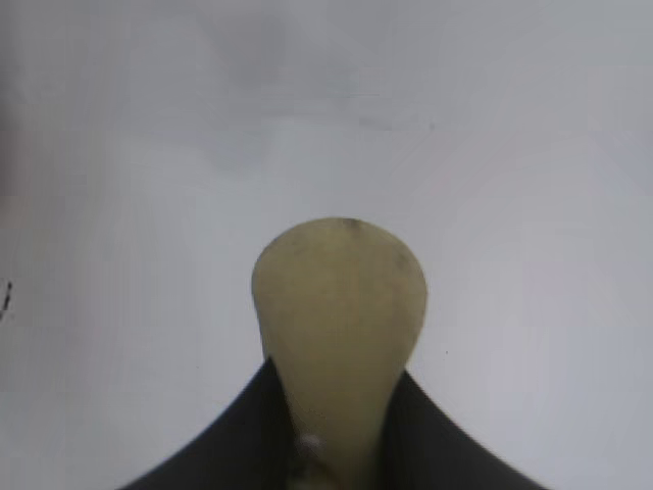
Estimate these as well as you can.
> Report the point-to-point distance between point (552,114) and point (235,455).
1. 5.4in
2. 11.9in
2.
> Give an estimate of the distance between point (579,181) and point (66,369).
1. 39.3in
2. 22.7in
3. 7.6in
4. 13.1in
4.
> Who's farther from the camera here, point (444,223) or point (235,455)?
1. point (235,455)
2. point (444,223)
2.
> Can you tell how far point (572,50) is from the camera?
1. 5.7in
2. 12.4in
2.
